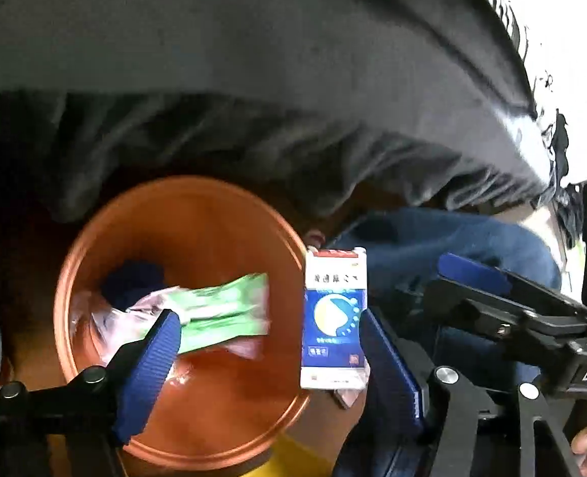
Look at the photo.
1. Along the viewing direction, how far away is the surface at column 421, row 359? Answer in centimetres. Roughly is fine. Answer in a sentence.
The range from the camera to the surface at column 421, row 359 is 9 cm.
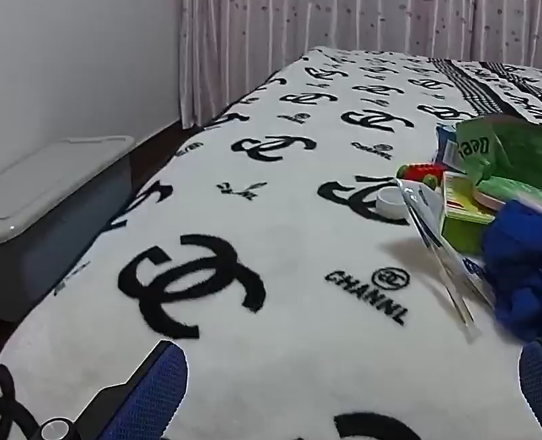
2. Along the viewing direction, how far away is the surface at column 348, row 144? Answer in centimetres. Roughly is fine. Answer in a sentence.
The range from the camera to the surface at column 348, row 144 is 53 cm.
